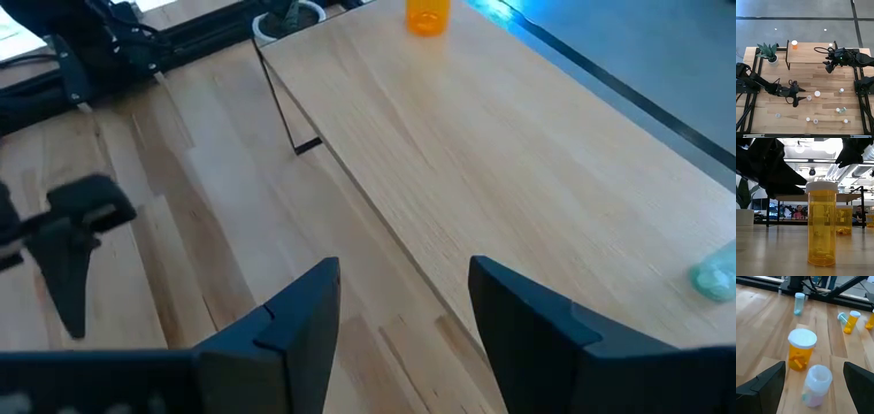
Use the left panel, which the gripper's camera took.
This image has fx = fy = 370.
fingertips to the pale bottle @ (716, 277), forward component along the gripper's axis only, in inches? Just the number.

3.0

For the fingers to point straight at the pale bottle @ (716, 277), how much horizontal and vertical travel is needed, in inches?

right by 6.7, down by 1.9

